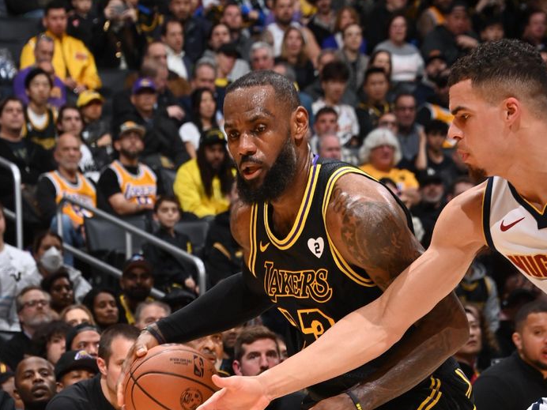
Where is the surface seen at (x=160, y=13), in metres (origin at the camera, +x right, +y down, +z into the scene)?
(-1.42, -2.40, 12.82)

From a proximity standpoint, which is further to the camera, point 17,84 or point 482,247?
point 17,84

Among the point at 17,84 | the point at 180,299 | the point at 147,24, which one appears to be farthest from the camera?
the point at 147,24

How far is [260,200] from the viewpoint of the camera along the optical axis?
382cm

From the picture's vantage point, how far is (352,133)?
37.2ft

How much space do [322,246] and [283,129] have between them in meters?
0.46

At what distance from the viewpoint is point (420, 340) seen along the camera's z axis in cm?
365

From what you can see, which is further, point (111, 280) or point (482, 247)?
point (111, 280)

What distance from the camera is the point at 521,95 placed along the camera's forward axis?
328 centimetres

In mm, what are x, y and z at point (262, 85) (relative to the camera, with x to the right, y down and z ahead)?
(-43, -448, 3829)

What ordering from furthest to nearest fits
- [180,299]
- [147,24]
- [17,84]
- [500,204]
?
[147,24]
[17,84]
[180,299]
[500,204]

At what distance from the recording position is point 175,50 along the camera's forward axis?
12.1 meters

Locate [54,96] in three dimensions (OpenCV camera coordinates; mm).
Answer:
(-2296, -1137, 10751)

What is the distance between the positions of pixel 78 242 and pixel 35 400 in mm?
2973

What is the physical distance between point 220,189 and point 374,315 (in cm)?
657

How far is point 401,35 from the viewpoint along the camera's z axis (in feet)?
42.8

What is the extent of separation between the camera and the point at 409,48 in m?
13.2

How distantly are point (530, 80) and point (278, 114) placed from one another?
3.14ft

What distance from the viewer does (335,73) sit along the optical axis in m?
11.6

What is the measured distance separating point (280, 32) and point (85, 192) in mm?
4361

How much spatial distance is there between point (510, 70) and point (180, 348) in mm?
1649

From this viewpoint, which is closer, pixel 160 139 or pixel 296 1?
pixel 160 139

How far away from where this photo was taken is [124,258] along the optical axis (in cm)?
919
